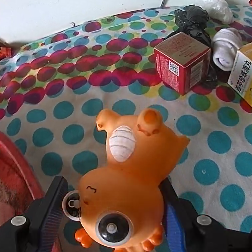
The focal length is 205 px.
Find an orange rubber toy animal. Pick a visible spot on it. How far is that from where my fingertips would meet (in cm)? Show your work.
Where the fingertips would meet: pixel (110, 182), depth: about 13.1 cm
Orange rubber toy animal: pixel (128, 176), depth: about 9.8 cm
Forward = object depth - fingertip depth = 9.8 - 13.1 = -3.3 cm
Right of the fingertips: about 0.9 cm
Down from the fingertips: about -1.2 cm
Straight-line distance = sqrt(forward^2 + right^2 + down^2) = sqrt((-3.3)^2 + 0.9^2 + (-1.2)^2) = 3.6 cm
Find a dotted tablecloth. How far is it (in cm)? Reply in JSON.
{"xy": [229, 169], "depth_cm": 16.0}
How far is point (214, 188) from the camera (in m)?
0.155
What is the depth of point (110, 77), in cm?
24.2
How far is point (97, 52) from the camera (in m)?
0.274
